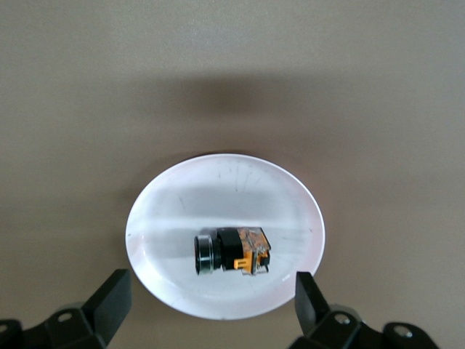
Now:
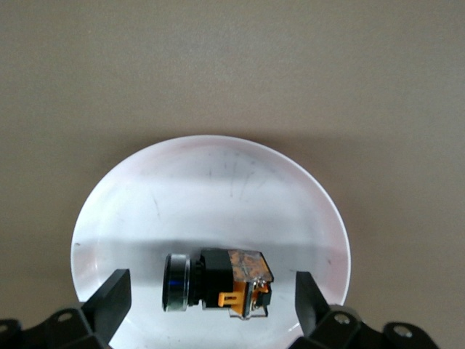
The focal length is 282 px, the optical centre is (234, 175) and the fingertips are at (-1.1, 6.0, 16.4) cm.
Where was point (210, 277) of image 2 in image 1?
[227, 251]
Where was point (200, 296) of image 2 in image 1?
[221, 262]
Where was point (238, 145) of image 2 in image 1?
[239, 157]
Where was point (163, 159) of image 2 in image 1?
[183, 170]
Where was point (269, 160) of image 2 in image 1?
[263, 164]
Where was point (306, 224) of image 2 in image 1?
[293, 206]
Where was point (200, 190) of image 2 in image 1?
[213, 188]
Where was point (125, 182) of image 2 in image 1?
[157, 188]
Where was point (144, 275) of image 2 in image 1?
[176, 249]
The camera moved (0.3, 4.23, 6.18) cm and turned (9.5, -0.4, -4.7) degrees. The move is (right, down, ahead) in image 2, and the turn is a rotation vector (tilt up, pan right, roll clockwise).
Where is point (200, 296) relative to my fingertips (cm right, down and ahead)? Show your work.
In image 1: (221, 262)
Lens distortion: small
Without the rotation = (221, 262) rotated by (-9.5, 0.4, 4.7) degrees = (213, 315)
Parallax in y = 315 - 296 = 19 px
Pixels from centre = 315 - 175 = 140 px
Depth = (focal length * move down - pixels from centre * move ahead) / parallax = (282 * 4.23 - 140 * 6.18) / 19 = (1192.86 - 865.2) / 19 = 327.66 / 19 = 17.2 cm
Right of the camera = (x - centre x) * depth / focal length = (200 - 234) * 17.2 / 282 = -2.1 cm
Down from the camera = (y - centre y) * depth / focal length = (296 - 175) * 17.2 / 282 = 7.4 cm
From the fingertips = (right, down, depth) - fingertips = (-2.1, 7.4, 17.2) - (-1.1, 6.0, 16.4) = (-1.0, 1.4, 0.8) cm
Between the fingers? maybe
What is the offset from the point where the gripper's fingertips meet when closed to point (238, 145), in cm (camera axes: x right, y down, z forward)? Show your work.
In image 1: (239, 157)
Lens distortion: small
Without the rotation = (239, 157) rotated by (-9.5, 0.4, 4.7) degrees = (241, 204)
Parallax in y = 204 - 145 = 59 px
Pixels from centre = 204 - 175 = 29 px
Depth = (focal length * move down - pixels from centre * move ahead) / parallax = (282 * 4.23 - 29 * 6.18) / 59 = (1192.86 - 179.22) / 59 = 1013.64 / 59 = 17.2 cm
Right of the camera = (x - centre x) * depth / focal length = (238 - 234) * 17.2 / 282 = 0.2 cm
Down from the camera = (y - centre y) * depth / focal length = (145 - 175) * 17.2 / 282 = -1.8 cm
From the fingertips = (right, down, depth) - fingertips = (0.2, -1.8, 17.2) - (-1.1, 6.0, 16.4) = (1.3, -7.8, 0.8) cm
Between the fingers? no
